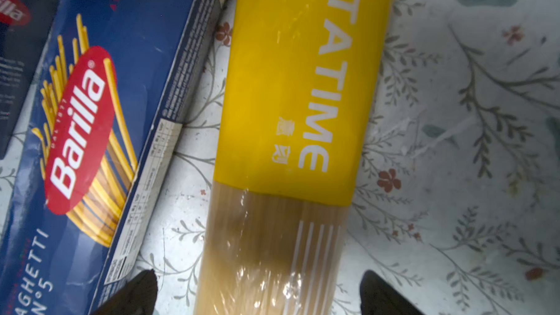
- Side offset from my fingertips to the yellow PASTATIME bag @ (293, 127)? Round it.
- Right: 2 cm.
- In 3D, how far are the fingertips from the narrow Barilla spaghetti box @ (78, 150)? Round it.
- 11 cm.
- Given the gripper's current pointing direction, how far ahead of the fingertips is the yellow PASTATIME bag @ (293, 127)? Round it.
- 4 cm.
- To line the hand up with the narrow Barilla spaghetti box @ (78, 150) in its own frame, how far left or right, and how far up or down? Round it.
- Left: 9 cm, up: 5 cm.
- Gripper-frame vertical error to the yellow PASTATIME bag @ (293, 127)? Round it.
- Up: 6 cm.
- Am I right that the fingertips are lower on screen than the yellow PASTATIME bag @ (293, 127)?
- Yes.
